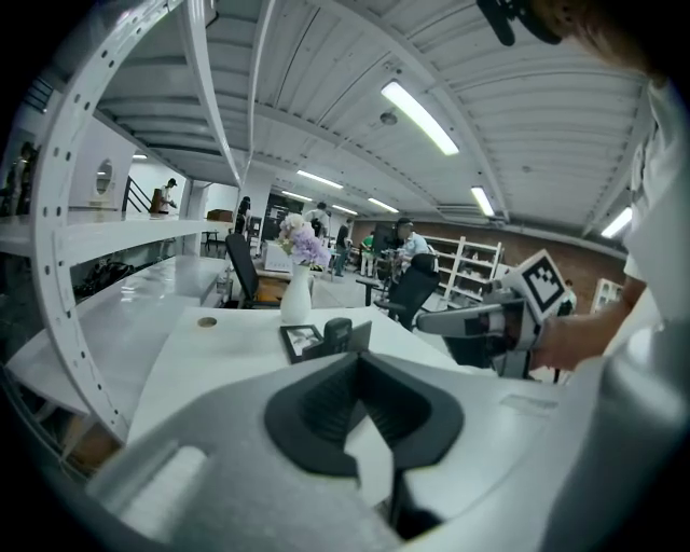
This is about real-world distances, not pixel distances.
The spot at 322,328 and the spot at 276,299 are 0.88 metres apart.
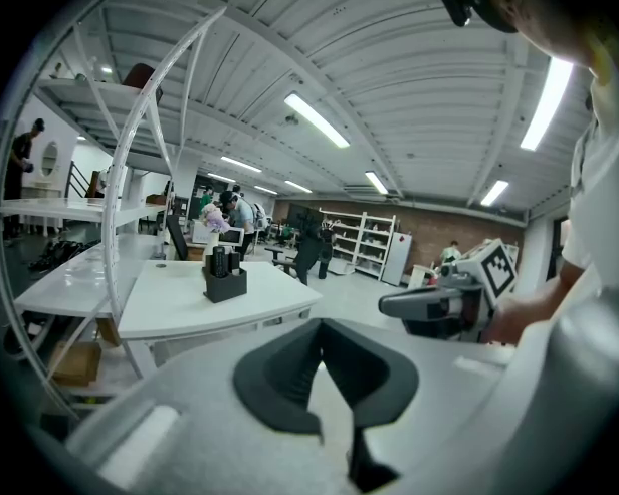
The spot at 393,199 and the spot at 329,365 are 5.20 metres apart.
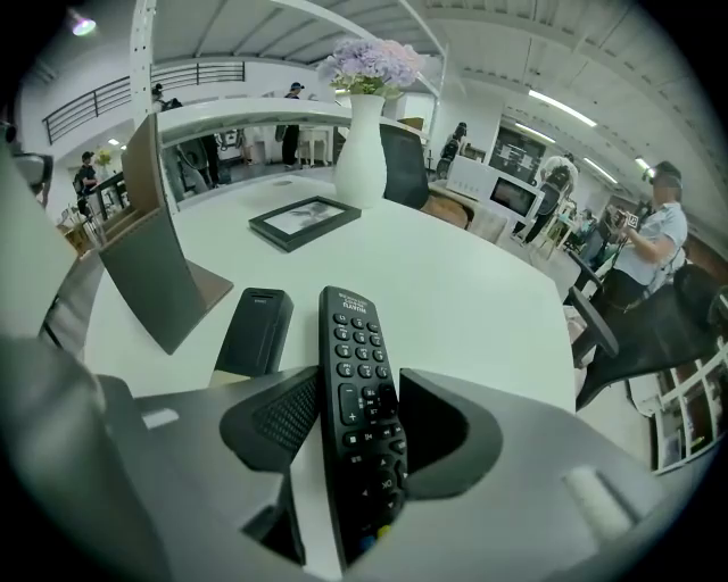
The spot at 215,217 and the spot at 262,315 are 0.33 metres apart.
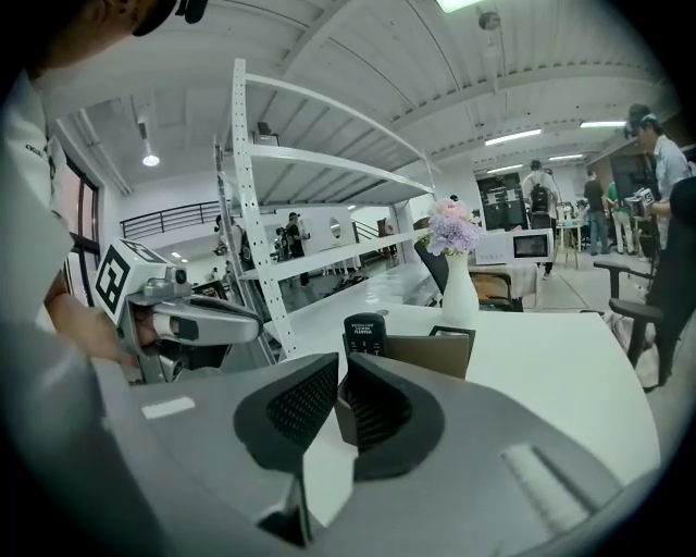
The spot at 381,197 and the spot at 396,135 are 0.60 metres apart.
